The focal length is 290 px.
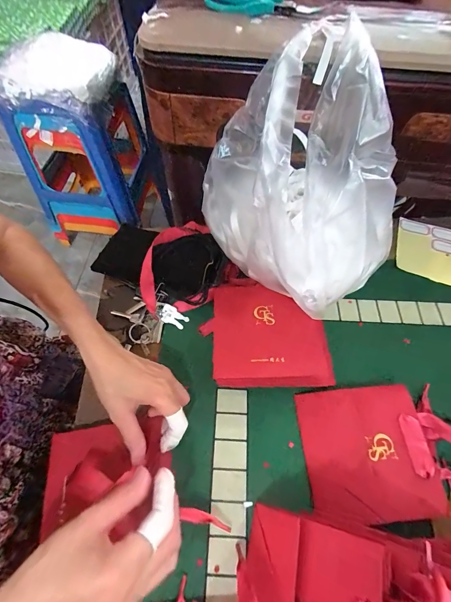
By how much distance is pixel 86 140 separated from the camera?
769 millimetres

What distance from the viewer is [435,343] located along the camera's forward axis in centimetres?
42.2

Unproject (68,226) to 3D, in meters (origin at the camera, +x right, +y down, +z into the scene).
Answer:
(-0.556, -0.264, 1.019)

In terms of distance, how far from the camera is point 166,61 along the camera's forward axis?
0.337 m

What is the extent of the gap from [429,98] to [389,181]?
0.137 metres

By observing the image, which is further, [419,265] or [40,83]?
[40,83]

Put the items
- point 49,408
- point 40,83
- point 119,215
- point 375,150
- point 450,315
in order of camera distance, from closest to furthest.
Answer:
point 375,150, point 49,408, point 450,315, point 40,83, point 119,215

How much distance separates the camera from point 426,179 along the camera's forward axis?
1.397ft

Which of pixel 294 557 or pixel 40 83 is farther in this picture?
pixel 40 83

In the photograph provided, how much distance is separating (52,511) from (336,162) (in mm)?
457

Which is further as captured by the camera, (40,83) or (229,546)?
(40,83)

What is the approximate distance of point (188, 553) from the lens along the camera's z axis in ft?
1.001

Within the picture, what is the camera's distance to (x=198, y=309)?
443 mm

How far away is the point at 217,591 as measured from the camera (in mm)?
292

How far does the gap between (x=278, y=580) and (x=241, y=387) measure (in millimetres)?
186

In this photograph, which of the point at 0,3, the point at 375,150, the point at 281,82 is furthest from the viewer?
the point at 0,3

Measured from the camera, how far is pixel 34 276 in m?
0.340

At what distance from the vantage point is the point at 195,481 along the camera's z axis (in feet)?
1.100

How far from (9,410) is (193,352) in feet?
0.708

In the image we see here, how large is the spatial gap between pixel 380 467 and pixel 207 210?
0.394 meters

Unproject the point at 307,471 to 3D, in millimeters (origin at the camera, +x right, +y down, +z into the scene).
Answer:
(97, 202, 349)

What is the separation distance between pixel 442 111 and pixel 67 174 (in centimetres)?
125.2

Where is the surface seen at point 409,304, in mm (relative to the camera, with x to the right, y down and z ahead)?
(288, 5, 456)
